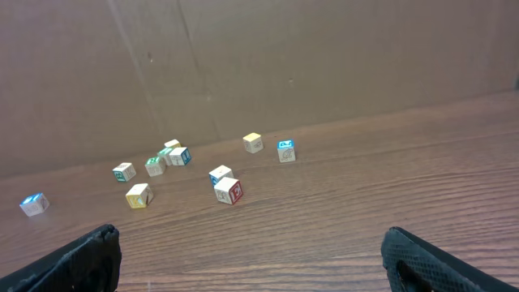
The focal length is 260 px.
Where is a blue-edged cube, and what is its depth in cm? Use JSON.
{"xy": [35, 203], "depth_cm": 51.6}
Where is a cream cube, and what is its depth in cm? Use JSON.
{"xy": [139, 195], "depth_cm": 45.2}
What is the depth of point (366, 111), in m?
0.590
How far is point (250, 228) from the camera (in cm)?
36.2
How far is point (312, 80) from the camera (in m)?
0.571
